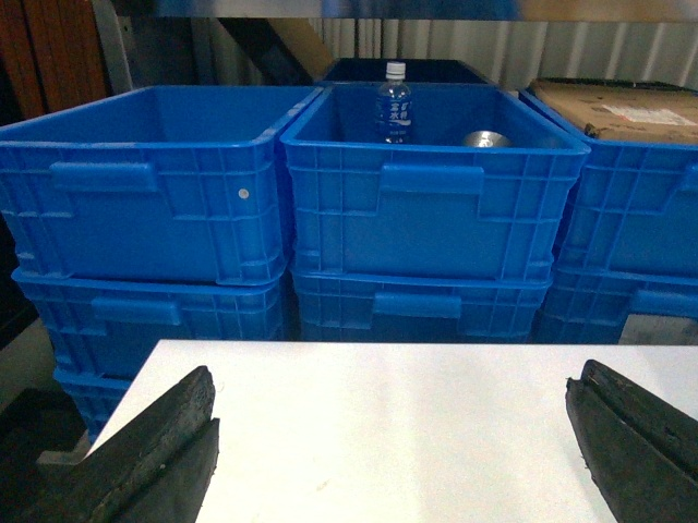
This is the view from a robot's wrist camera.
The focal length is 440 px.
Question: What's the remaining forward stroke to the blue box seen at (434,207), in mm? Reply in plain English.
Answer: The axial distance from the jaws to the blue box seen at (434,207) is 363 mm.

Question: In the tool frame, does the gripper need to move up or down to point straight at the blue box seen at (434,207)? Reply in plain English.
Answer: In the gripper's frame, pointing straight at the blue box seen at (434,207) requires the gripper to move down.

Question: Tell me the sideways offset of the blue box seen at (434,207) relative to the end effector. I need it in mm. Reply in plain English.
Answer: I need to move sideways to line up with the blue box seen at (434,207), and the move is 75 mm right.

